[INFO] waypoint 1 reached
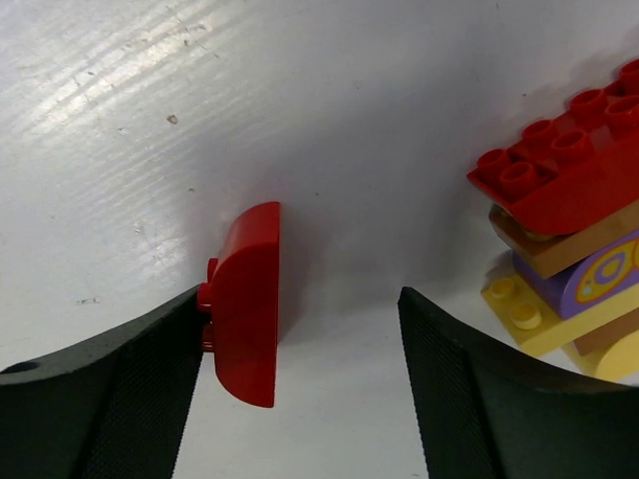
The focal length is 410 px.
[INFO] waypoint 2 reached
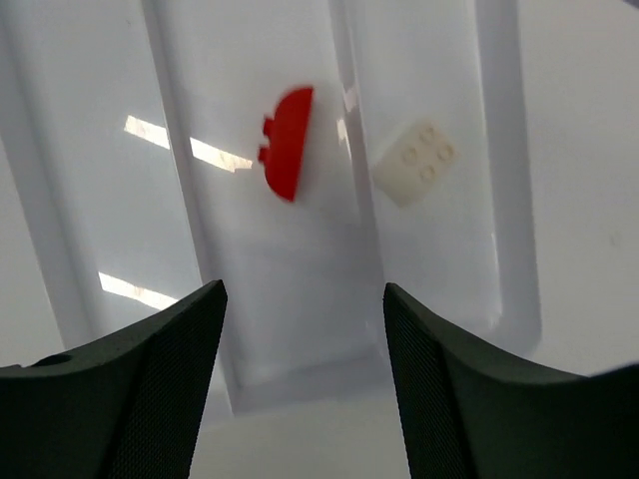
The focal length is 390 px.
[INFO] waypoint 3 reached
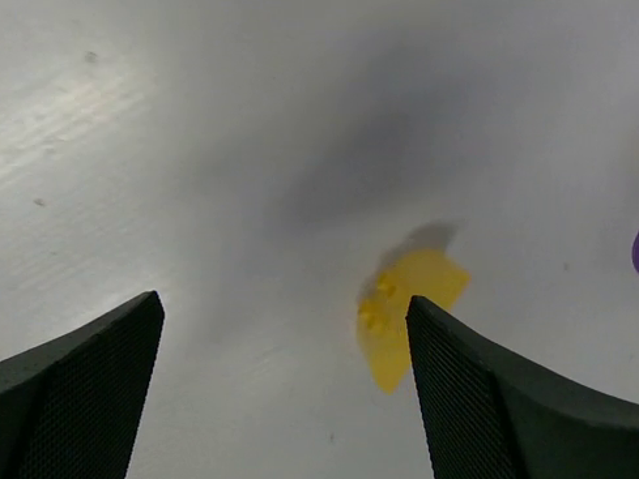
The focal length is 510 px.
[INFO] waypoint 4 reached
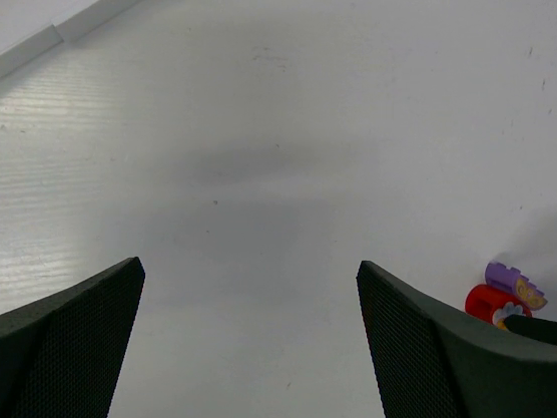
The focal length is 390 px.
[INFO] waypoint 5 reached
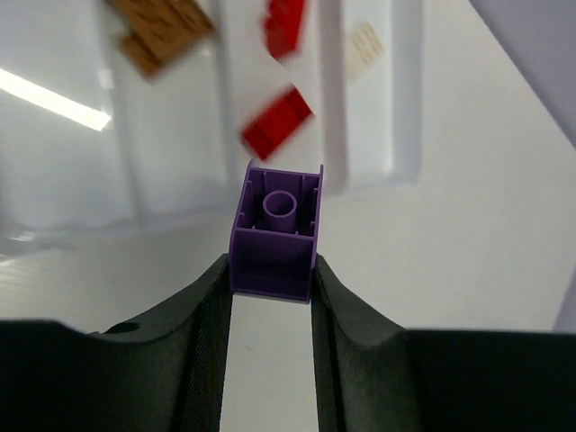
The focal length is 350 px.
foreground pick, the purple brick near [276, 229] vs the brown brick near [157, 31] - The purple brick
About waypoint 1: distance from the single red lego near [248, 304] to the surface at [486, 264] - 3.6 in
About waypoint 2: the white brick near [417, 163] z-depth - 9.9 in
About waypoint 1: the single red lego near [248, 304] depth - 4.6 in
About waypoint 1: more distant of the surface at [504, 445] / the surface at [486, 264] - The surface at [486, 264]
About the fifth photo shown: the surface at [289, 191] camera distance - 6.0 in
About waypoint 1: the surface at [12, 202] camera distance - 5.2 in
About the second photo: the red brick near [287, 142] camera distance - 8.3 in
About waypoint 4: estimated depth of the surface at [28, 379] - 3.0 in
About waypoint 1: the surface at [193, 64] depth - 4.6 in
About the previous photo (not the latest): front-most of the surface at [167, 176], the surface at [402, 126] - The surface at [167, 176]
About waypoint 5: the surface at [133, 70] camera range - 9.7 in
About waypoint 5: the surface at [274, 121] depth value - 11.3 in
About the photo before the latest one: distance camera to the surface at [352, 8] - 12.0 in
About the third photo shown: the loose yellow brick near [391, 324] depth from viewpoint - 9.1 in
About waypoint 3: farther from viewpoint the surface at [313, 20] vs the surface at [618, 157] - The surface at [618, 157]
